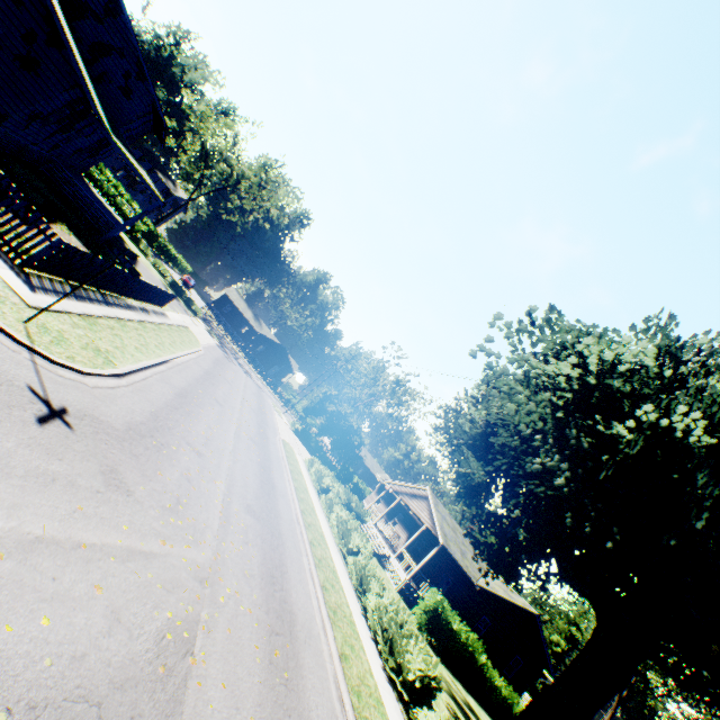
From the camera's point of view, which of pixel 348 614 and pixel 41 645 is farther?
pixel 348 614

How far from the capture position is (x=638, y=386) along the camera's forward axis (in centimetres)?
1242

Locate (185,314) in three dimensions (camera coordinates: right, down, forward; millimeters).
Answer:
(-15626, -4070, 32156)

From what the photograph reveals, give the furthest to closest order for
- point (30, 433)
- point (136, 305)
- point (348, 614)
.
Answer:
point (136, 305), point (348, 614), point (30, 433)

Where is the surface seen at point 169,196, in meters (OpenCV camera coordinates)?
(-36.65, -31.46, 69.19)

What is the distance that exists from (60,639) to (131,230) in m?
42.2

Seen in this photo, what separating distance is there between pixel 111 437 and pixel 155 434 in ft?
6.38

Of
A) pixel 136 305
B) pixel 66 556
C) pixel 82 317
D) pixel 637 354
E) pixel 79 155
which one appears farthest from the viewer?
pixel 79 155

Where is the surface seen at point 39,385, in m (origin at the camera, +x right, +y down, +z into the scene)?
(-5.83, 0.46, 6.56)

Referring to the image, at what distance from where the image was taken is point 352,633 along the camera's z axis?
11156 mm

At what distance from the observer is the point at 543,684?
180 feet

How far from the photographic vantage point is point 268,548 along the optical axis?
10469 millimetres

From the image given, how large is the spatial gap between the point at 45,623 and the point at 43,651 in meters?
0.28

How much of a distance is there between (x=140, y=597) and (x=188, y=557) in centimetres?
172

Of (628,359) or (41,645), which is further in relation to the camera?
(628,359)

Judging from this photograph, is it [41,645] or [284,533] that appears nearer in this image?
[41,645]

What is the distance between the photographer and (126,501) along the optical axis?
635 cm

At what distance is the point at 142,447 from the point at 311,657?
20.1ft

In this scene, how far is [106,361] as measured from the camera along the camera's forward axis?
31.6 feet

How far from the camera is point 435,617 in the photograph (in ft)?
74.3

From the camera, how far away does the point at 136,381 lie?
10.9m

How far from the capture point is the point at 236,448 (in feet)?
50.0

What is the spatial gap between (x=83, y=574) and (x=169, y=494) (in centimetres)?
327
